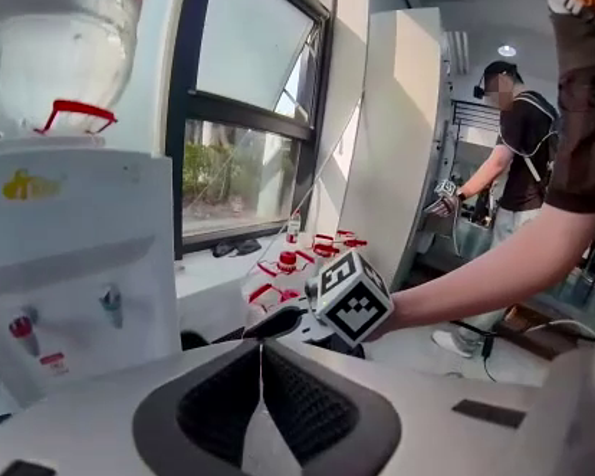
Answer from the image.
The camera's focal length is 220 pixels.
Can you tell me which is farther away, pixel [358, 63] or pixel [101, 315]?
pixel [358, 63]
depth of pixel [199, 299]
I need it in mm. Number only.
723
Estimate how far from the lens pixel [302, 245] is. I need it in mm. Number only.
1297
how far is pixel [101, 315] from pixel [400, 160] in real life
I need it in mm. Number only.
1329
what depth is pixel [263, 95] at
I need it in mm. Number only.
1040
